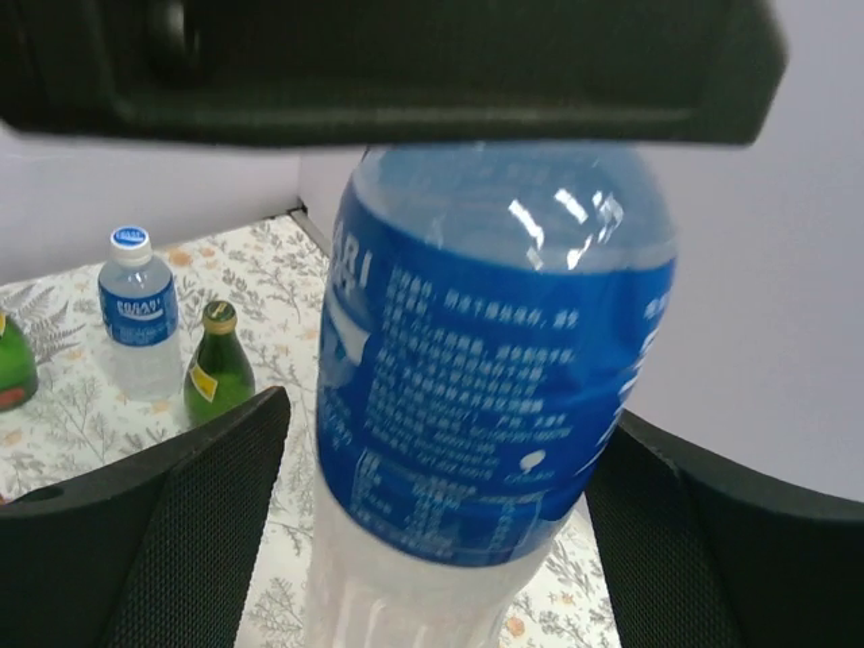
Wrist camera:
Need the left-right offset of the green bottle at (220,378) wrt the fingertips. 19.5cm left
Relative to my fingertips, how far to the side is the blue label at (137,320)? 27.0cm left
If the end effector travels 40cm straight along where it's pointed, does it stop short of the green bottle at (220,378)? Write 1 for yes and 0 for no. 0
